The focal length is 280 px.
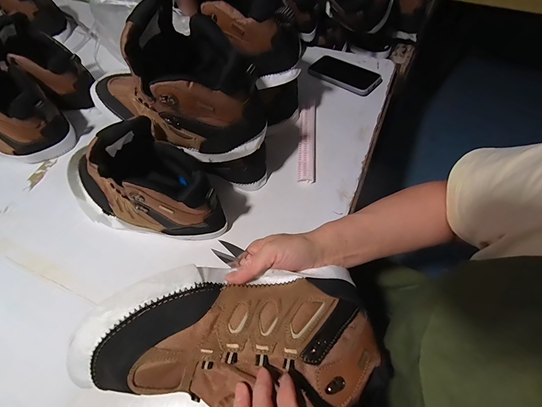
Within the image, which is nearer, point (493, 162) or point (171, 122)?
point (493, 162)

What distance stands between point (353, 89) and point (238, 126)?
36.2 centimetres

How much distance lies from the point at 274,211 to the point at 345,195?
0.417 feet

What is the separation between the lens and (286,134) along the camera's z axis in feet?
1.84

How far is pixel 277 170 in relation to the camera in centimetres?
51.7

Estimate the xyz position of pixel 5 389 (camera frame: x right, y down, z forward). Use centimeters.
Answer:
(-33.6, 23.5, 35.7)

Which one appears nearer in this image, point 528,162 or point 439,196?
point 528,162

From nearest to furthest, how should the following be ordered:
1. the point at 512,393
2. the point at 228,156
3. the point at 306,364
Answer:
the point at 512,393 → the point at 306,364 → the point at 228,156

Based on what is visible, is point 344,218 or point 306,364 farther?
point 344,218

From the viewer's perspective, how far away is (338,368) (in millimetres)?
257

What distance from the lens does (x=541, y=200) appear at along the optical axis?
0.23 m

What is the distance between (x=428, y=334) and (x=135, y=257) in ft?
1.30

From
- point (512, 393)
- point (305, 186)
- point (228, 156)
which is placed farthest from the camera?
point (305, 186)

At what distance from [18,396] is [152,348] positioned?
26.0 cm

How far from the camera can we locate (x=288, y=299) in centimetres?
27.4

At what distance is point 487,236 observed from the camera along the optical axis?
27.6cm

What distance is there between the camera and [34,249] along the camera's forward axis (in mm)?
449

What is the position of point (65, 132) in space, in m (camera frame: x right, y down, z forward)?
(-0.402, -0.139, 0.551)

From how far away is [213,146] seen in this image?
0.40m

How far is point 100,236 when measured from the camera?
1.484ft

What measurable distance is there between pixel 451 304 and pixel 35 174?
0.69m

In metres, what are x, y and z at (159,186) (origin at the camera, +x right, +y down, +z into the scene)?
(-0.145, -0.022, 0.366)

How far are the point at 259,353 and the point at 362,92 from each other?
1.838 ft
